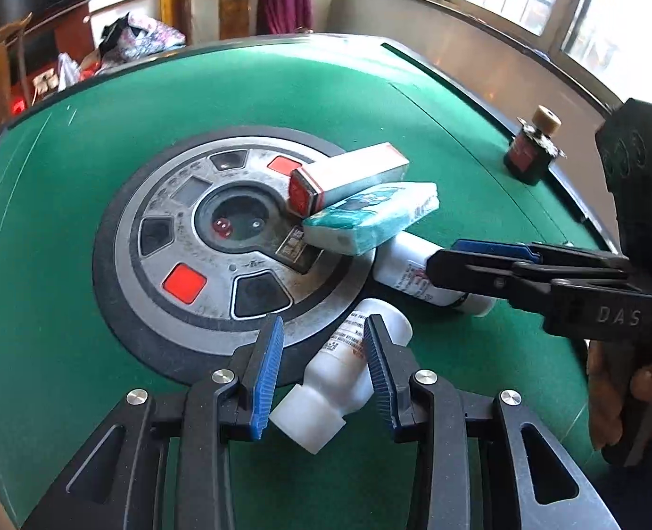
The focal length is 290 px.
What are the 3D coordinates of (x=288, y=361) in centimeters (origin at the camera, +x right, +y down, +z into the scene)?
(-2.0, 5.3, 15.3)

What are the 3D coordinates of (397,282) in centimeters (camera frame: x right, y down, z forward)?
(4.3, 1.1, 17.2)

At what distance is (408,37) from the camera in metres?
1.118

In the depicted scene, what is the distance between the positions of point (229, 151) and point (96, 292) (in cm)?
16.3

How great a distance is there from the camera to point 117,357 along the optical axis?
135 millimetres

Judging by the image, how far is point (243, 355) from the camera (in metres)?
0.090

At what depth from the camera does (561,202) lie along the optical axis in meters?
0.290

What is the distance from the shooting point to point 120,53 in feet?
3.149

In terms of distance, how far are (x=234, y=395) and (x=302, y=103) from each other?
1.034 feet

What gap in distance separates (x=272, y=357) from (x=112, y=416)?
0.057 metres

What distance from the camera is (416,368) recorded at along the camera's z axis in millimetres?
85

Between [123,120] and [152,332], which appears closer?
[152,332]

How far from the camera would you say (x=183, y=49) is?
0.374 meters

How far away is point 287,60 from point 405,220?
1.240 ft

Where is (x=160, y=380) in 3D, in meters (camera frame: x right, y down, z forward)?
(-0.092, 0.066, 0.135)

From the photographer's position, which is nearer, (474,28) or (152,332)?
(152,332)

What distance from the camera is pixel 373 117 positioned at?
0.984ft

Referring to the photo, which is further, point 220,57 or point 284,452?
point 220,57

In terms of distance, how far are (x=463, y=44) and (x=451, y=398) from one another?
142.9 centimetres

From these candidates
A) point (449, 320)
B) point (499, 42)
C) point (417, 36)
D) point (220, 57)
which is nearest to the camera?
point (449, 320)

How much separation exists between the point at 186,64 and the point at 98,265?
1.222ft

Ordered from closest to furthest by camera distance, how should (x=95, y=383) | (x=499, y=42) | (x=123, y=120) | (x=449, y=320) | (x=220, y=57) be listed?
(x=95, y=383) < (x=449, y=320) < (x=123, y=120) < (x=220, y=57) < (x=499, y=42)

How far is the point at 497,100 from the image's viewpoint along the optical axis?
3.021ft
